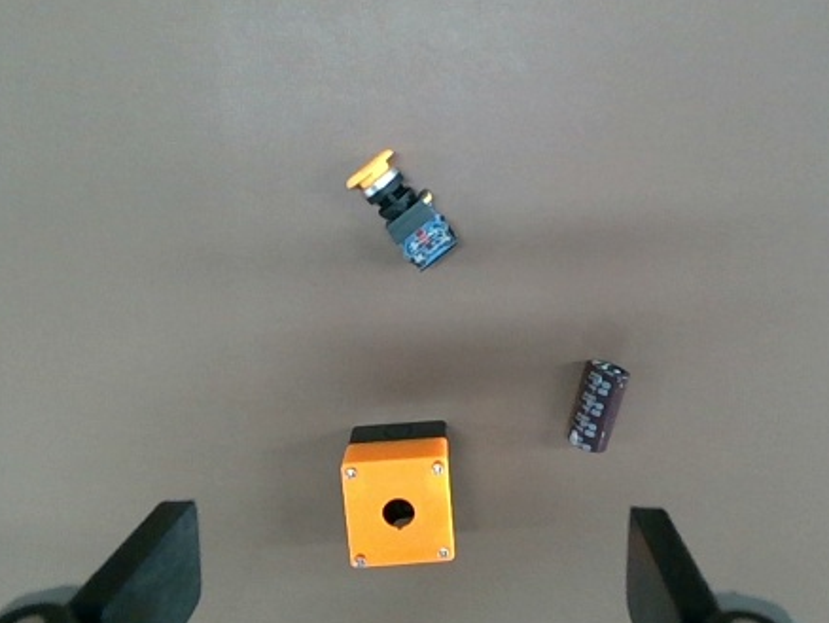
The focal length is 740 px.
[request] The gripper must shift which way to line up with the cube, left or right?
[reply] Left
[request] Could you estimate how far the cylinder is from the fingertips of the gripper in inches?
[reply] Around 15.0 in
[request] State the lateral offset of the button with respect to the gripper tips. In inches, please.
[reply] 1.2 in to the left
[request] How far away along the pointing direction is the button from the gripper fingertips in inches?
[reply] Around 13.3 in
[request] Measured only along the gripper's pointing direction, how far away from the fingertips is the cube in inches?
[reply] Around 12.5 in
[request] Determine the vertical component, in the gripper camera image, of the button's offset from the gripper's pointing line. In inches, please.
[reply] 1.9 in up
